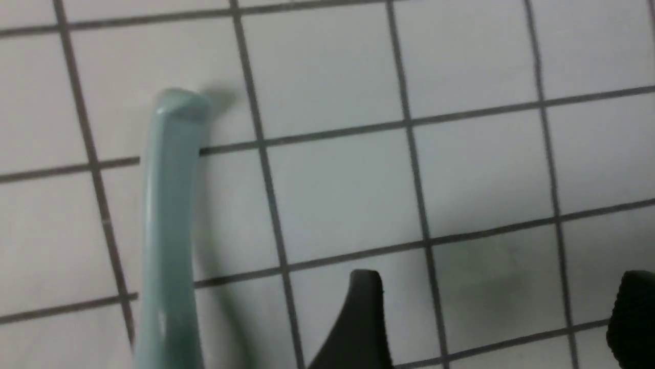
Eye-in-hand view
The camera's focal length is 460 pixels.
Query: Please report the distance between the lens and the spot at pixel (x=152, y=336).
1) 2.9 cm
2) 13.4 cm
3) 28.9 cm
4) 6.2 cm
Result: 2
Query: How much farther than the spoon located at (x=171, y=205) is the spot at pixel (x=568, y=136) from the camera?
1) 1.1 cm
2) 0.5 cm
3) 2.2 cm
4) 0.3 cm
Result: 3
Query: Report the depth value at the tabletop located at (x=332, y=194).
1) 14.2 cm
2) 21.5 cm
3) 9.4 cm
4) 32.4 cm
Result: 1
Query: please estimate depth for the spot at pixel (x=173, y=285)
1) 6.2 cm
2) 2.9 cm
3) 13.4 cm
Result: 3
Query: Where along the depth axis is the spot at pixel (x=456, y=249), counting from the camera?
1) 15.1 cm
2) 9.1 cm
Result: 1
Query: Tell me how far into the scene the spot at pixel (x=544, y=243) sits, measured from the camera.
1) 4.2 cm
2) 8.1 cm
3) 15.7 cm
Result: 3
